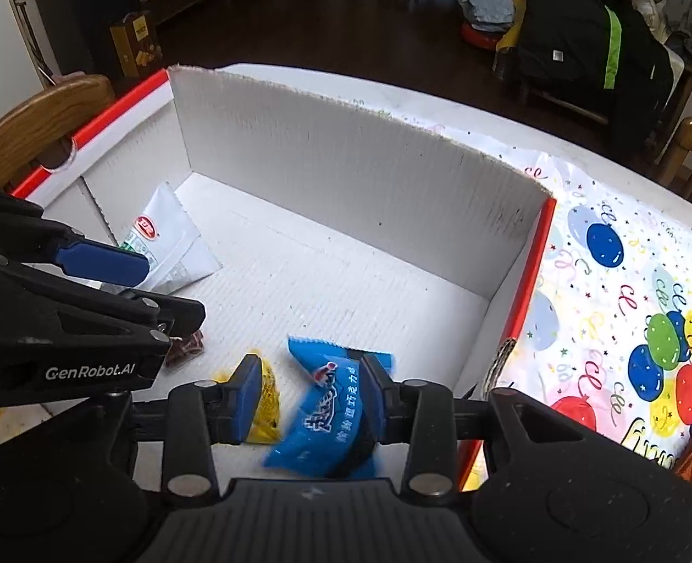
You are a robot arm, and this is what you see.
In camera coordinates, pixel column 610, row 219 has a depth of 32.6 cm.
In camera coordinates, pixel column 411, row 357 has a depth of 25.3 cm.
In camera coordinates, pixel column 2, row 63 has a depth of 105.5 cm.
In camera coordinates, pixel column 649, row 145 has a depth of 140.6 cm.
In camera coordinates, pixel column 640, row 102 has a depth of 121.3 cm.
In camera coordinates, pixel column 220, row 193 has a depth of 32.1 cm.
